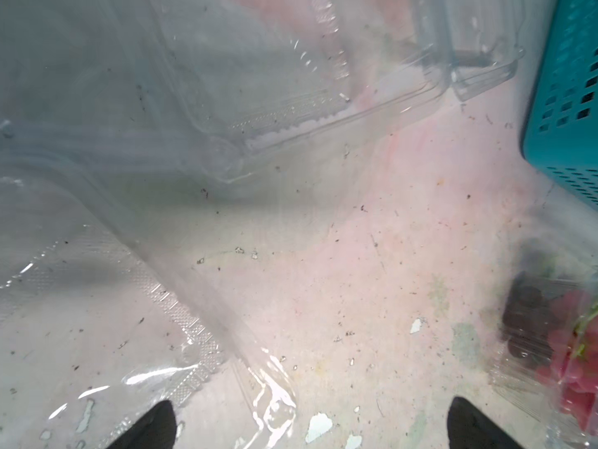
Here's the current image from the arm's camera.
Q1. Tell me how far into the scene the spot at (422, 259) sits, measured from the camera. (Unit: cm)
A1. approx. 21.0 centimeters

Q2. How far from the camera would you say the spot at (425, 30) is in cm?
A2. approx. 19.8 centimeters

Q3. What's the camera depth reading for the spot at (263, 330) in cm?
A3. approx. 16.7 centimeters

Q4. I'd like the distance from the camera to the spot at (201, 244). (Unit: cm)
A4. approx. 15.3 centimeters

Q5. Can you tell how far the spot at (216, 145) is from the camera in cm?
A5. approx. 15.3 centimeters

Q6. Depth of the spot at (295, 314) from the viewer in cm?
A6. approx. 17.4 centimeters

Q7. The spot at (507, 192) is how far from the camera in cm?
A7. approx. 24.1 centimeters

